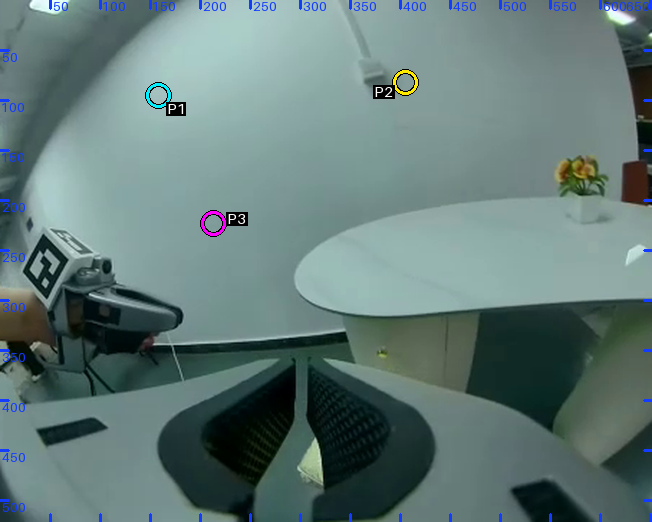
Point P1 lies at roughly 74.6 centimeters from the camera.
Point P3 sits 101.4 centimeters from the camera.
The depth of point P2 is 73.0 centimeters.
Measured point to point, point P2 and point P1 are 120.6 centimeters apart.
